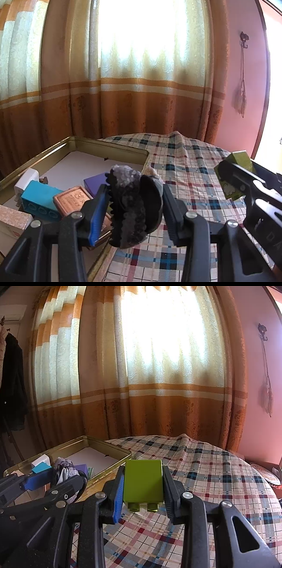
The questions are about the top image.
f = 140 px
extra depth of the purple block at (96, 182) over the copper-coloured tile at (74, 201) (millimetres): 40
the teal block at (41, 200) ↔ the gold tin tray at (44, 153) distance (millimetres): 131
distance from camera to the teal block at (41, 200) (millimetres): 136
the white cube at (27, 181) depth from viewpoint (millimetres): 148
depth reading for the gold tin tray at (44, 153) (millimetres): 238
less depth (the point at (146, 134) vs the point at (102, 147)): point at (102, 147)
